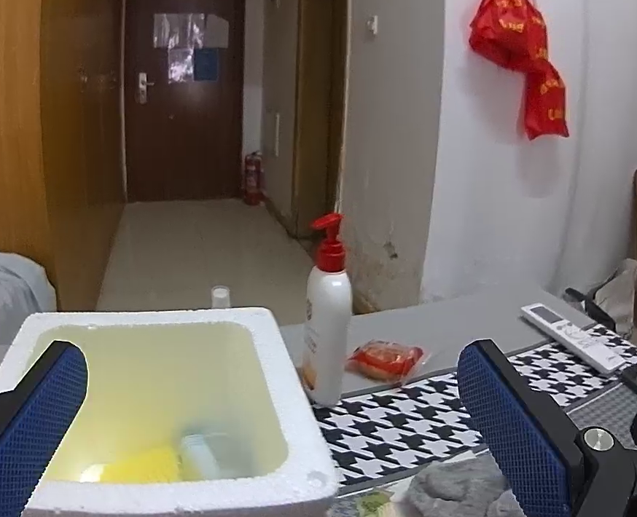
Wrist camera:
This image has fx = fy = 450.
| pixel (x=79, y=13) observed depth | 1471 millimetres |
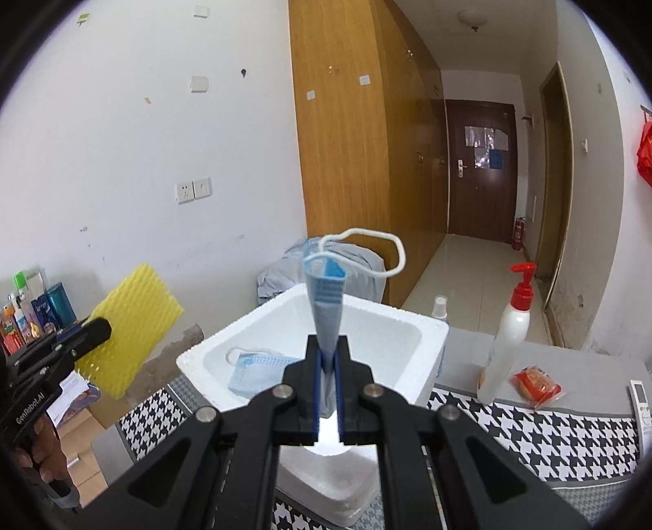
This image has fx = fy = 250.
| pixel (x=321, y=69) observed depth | 1100 millimetres |
